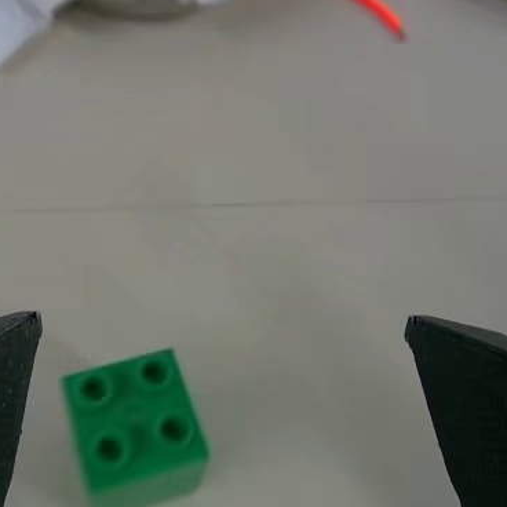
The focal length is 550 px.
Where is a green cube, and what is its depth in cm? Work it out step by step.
Position in the image: (131, 430)
Edges: (76, 450), (197, 417)
Apparent span = √((197 − 76)² + (450 − 417)²) = 125 px
Physical span ≈ 3.2 cm
Distance = focal length × physical span ÷ apparent span = 550 × 3.2 ÷ 125 = 14.1 cm
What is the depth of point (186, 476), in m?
0.15
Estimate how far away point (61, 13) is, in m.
0.32
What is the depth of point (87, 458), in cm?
13.8
